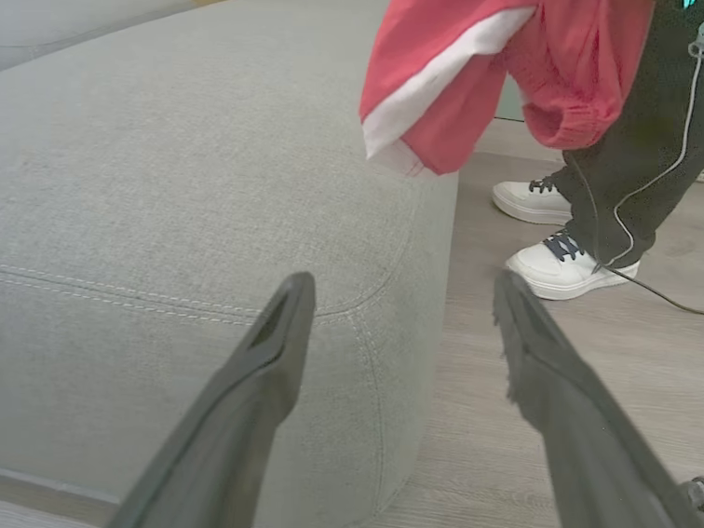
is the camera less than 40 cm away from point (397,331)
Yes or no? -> yes
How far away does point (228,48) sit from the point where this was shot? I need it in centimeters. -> 57.8 cm from the camera.
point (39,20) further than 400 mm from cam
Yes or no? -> yes
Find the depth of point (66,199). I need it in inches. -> That's 12.9 in.
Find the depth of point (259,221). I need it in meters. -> The camera is 0.322 m from point (259,221).
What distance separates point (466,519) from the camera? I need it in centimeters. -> 50.4 cm or so.
